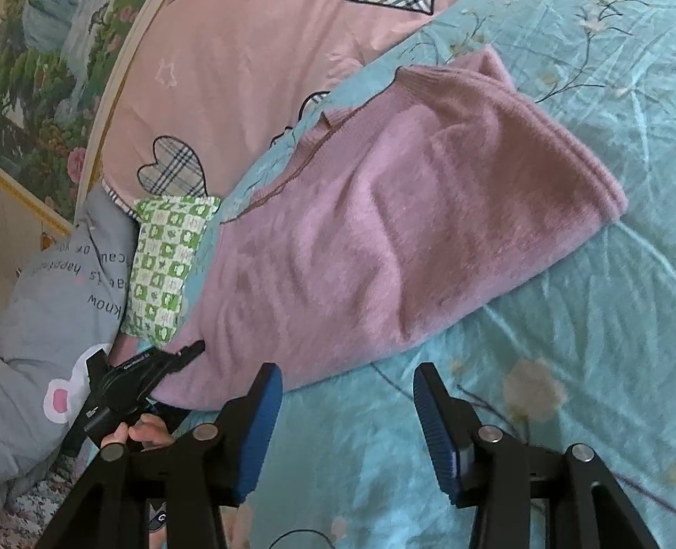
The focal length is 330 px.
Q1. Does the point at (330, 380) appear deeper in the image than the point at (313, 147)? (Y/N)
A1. N

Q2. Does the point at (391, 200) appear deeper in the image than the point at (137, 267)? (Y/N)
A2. N

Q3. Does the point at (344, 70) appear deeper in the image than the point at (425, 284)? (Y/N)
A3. Y

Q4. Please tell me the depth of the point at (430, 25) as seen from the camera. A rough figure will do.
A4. 347 mm

